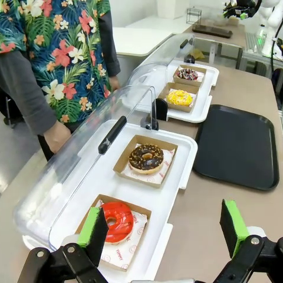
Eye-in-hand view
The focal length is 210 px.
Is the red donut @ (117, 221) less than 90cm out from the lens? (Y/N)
Y.
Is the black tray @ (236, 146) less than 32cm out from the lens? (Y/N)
N.
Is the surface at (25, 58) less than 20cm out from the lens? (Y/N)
N.
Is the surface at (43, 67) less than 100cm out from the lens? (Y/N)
Y.
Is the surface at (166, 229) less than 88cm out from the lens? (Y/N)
Y.
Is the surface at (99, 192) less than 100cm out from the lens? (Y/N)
Y.
